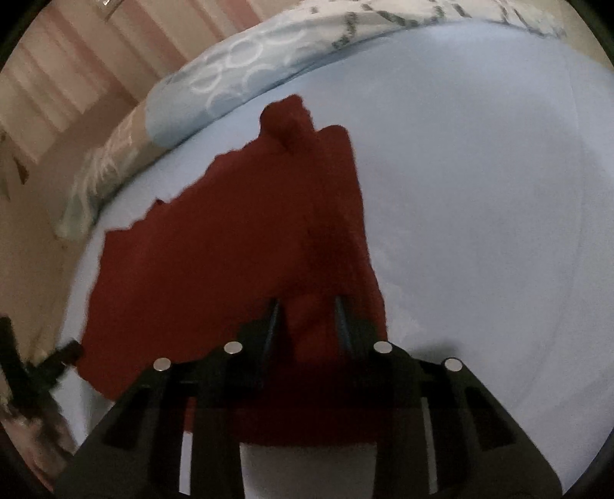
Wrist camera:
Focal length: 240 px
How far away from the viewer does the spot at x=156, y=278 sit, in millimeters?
192
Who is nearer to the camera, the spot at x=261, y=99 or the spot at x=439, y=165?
spot at x=439, y=165
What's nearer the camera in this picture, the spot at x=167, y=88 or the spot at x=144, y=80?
spot at x=167, y=88
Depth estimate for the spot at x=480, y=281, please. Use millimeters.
101
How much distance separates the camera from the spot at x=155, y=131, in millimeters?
471
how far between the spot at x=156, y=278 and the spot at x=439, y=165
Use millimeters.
261
